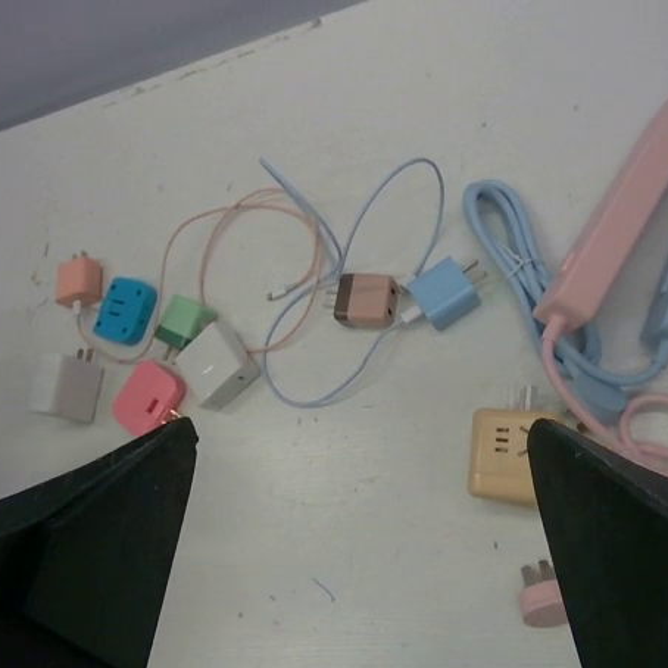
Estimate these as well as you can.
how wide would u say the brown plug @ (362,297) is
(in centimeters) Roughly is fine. 5 cm
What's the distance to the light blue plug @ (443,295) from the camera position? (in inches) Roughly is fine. 17 in
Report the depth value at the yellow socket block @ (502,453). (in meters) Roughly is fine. 0.36 m
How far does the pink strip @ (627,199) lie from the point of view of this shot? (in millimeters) 373 mm
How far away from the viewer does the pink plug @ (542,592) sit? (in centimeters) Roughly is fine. 36 cm
